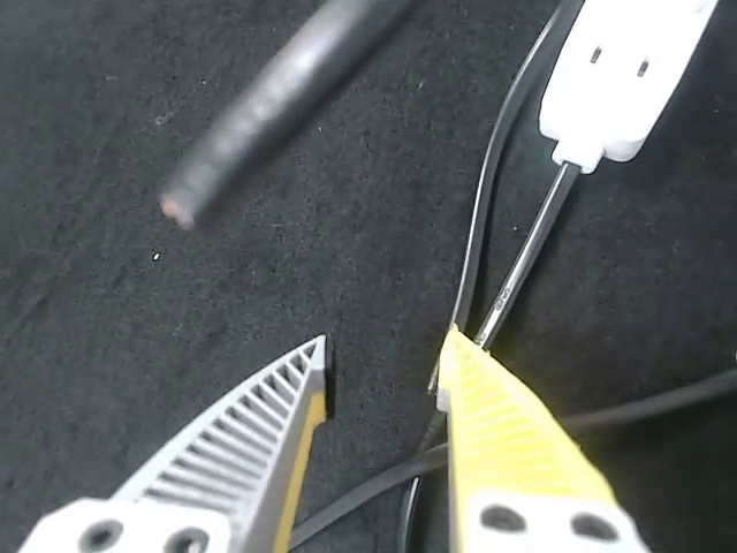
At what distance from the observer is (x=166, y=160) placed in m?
0.180

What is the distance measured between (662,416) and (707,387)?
0.013m

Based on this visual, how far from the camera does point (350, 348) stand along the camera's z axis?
152mm

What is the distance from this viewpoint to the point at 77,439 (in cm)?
16.7

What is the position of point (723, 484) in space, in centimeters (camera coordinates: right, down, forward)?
(8.5, 4.9, 12.4)

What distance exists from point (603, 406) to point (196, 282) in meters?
0.125

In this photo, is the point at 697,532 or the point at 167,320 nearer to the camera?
the point at 697,532

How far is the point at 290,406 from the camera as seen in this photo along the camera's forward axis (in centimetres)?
10.2

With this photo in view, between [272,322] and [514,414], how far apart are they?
82mm

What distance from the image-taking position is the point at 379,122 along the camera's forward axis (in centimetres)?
16.3

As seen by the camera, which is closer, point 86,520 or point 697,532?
point 86,520

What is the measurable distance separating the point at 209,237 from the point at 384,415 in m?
0.080

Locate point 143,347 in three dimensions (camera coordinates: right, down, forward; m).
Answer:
(-0.072, 0.022, 0.168)

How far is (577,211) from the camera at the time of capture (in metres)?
0.144

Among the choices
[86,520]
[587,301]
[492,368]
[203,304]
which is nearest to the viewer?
[86,520]

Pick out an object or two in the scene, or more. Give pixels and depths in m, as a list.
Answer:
- white socket (616, 69): 0.131 m

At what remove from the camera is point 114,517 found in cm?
7.2

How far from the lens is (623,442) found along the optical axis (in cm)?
13.0
